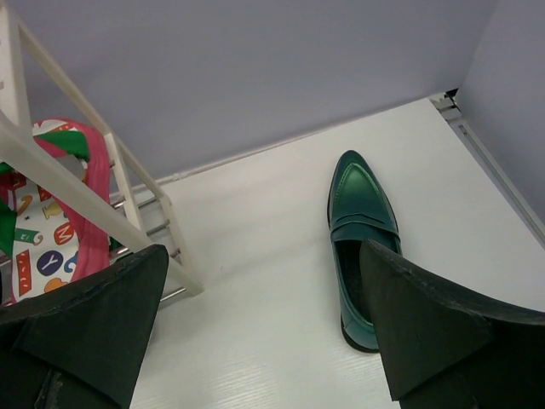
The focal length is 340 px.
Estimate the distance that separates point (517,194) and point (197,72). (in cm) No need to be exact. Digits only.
52
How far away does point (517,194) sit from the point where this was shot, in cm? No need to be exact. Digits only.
53
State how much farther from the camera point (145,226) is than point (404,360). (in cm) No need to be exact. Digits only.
48
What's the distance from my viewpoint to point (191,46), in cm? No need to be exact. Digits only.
43
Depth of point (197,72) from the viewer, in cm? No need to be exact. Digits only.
47
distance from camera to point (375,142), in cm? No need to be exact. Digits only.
60
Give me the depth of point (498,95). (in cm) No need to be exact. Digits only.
55
